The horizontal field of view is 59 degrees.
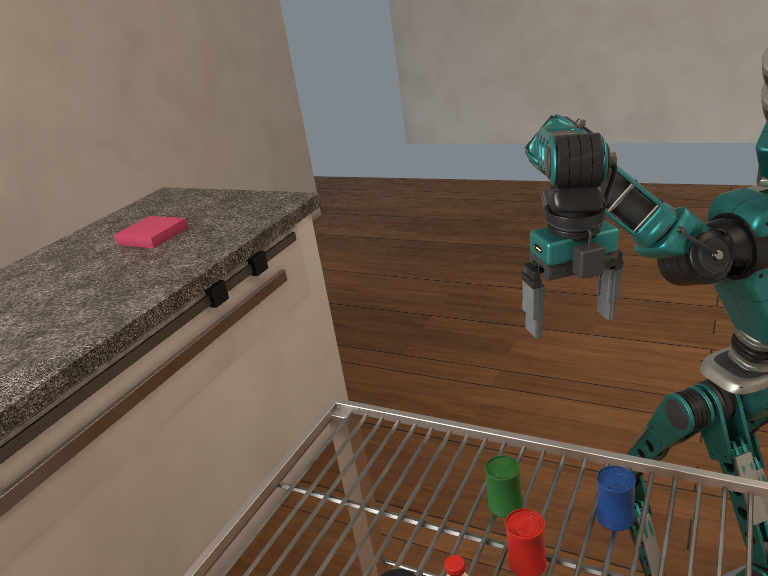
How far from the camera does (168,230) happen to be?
2107 mm

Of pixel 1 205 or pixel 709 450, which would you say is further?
pixel 1 205

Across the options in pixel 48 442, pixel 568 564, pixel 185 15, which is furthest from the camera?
pixel 185 15

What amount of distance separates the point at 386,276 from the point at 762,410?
258.2cm

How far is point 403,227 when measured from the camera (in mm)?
4401

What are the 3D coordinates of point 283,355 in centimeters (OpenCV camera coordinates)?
(-34.0, 22.9, 227.5)

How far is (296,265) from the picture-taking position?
7.497ft

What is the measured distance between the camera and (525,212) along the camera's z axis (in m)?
4.340

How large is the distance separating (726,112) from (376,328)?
3347 millimetres

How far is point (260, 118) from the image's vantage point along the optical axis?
4.120 metres

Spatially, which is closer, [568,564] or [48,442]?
[568,564]

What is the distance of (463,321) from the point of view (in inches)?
127.42

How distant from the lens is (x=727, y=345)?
2.773m

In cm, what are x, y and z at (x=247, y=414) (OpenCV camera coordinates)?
(-43.2, 40.1, 212.9)

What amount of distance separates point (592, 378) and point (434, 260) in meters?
1.407

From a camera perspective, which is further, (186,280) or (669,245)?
(186,280)

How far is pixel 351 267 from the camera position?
396.2 centimetres

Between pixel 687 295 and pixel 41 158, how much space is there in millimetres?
2958

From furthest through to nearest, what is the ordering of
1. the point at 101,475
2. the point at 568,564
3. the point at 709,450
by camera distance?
the point at 101,475, the point at 709,450, the point at 568,564

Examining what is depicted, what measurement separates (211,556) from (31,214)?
7.498 feet

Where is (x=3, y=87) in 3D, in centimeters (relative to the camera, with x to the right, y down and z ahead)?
(-151.6, -79.9, 267.7)

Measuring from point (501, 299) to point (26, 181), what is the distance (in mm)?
2216

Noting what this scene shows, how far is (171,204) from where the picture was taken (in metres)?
2.435
